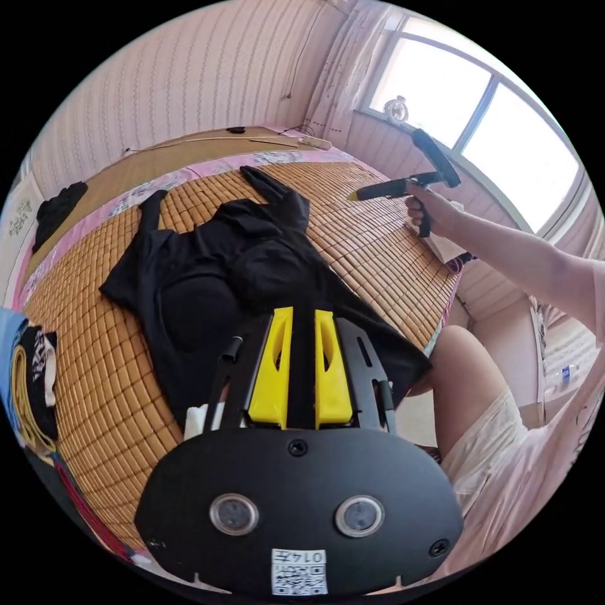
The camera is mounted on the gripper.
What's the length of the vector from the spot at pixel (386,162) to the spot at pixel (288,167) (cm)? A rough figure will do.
147 cm or so.
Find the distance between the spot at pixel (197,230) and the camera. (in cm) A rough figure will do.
I'd say 39 cm.
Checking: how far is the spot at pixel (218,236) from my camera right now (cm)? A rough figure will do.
Depth: 39 cm.
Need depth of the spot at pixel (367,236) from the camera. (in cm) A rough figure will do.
Its depth is about 54 cm.
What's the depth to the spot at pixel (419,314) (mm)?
Estimated at 426 mm.
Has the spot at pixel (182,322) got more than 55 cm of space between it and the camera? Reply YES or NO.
NO
